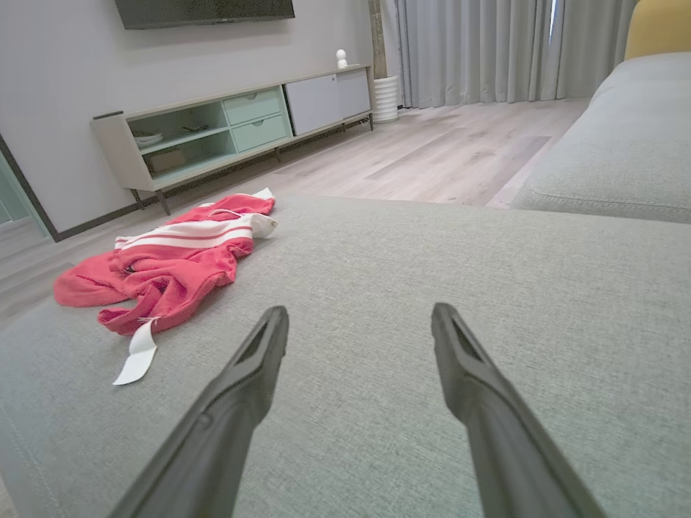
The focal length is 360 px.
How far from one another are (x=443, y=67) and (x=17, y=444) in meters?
4.13

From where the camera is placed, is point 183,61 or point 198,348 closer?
point 198,348

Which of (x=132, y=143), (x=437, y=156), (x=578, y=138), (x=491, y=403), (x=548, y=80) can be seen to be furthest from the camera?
(x=548, y=80)

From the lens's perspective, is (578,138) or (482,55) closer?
(578,138)

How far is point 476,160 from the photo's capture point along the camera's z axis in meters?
1.94

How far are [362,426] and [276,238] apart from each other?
0.942 ft

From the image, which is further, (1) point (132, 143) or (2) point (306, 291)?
(1) point (132, 143)

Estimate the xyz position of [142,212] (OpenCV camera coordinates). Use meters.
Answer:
(-1.182, -0.268, 2.104)

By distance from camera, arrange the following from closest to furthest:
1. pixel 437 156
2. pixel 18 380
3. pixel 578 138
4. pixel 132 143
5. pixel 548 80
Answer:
pixel 18 380, pixel 578 138, pixel 132 143, pixel 437 156, pixel 548 80

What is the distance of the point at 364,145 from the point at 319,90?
1.594ft

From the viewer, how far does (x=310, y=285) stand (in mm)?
322

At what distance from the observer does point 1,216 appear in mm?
2453

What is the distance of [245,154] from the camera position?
2.21 metres

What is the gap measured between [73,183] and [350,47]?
2504 millimetres

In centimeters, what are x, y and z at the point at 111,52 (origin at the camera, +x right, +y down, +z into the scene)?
(-122.2, -108.3, 192.3)

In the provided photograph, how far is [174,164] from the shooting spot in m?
2.16

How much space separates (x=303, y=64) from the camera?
9.537 feet

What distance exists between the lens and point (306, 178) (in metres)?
2.15

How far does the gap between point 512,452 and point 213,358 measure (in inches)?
9.56

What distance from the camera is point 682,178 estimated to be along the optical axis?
1.527 feet

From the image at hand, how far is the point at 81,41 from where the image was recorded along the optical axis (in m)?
1.82

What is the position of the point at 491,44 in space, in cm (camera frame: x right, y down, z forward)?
(131.9, -193.6, 328.6)

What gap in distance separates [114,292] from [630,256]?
48.5 centimetres
